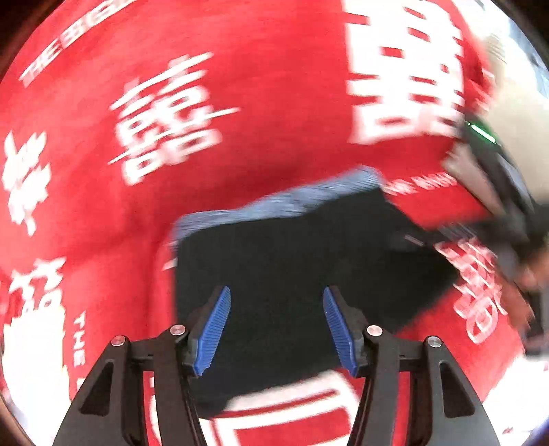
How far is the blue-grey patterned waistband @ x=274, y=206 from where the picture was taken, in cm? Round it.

25 cm

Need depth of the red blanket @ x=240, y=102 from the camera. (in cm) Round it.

23 cm

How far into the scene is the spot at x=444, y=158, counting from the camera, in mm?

351 mm

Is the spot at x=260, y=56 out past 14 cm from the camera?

yes

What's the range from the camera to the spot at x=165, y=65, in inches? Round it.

7 in

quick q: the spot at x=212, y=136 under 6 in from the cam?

no

